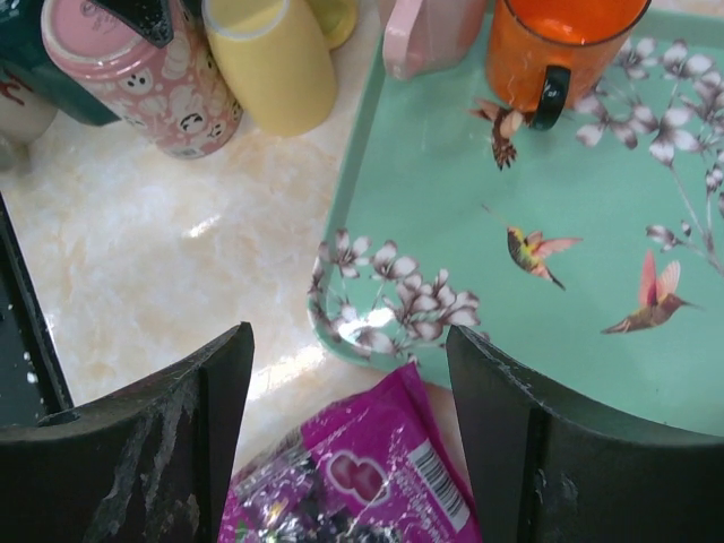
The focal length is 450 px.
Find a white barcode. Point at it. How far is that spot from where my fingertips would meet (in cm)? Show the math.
Where the fingertips would meet: pixel (350, 335), depth: about 14.9 cm
White barcode: pixel (425, 460), depth: about 25.3 cm
Ahead = object depth - fingertip depth = 25.3 - 14.9 = 10.4 cm
Right of the fingertips: about 4.0 cm
Down from the fingertips: about 8.6 cm
Distance = sqrt(ahead^2 + right^2 + down^2) = sqrt(10.4^2 + 4.0^2 + 8.6^2) = 14.1 cm
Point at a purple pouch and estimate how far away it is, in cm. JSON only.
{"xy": [365, 474], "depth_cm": 25.5}
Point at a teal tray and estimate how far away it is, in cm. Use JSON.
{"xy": [625, 175], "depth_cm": 32.4}
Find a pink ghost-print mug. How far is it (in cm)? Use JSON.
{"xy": [170, 91], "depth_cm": 28.9}
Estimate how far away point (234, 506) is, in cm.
25.6
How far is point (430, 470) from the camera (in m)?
0.251
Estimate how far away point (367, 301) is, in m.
0.330
